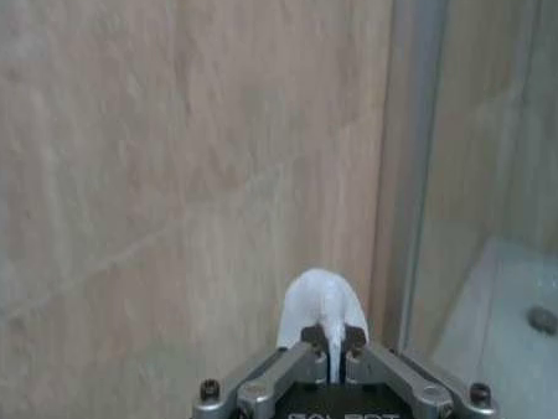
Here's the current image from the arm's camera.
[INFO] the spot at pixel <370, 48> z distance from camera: 35 centimeters.
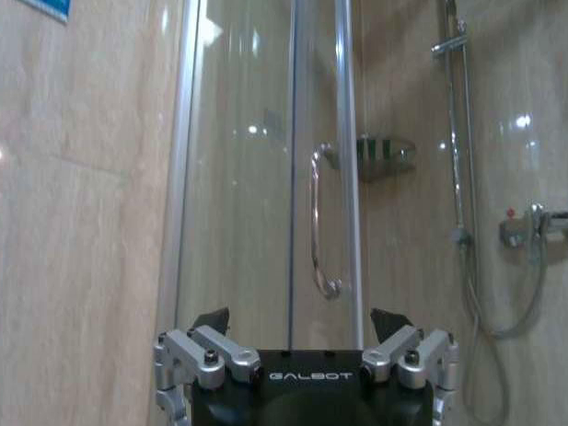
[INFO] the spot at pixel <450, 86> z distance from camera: 112 centimeters.
